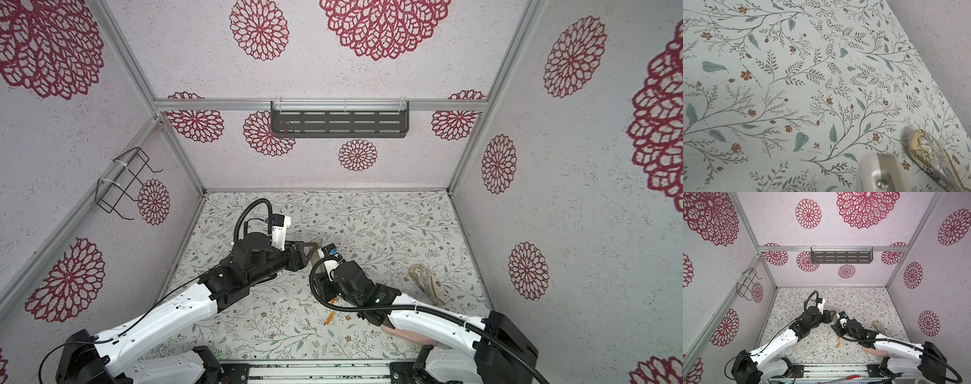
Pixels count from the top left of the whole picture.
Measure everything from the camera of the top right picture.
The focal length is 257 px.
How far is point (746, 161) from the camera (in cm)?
33.1
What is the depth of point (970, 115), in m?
0.706
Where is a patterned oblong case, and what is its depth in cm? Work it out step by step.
Location: (938, 165)
Edges: (930, 176), (950, 154)
Span in pixels = √((950 - 930)² + (176 - 154)²) = 30 px
True span ≈ 5.7 cm
Distance from the camera = focal length · true span / span in pixels = 257 · 5.7 / 30 = 48.8 cm
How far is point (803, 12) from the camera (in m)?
0.547
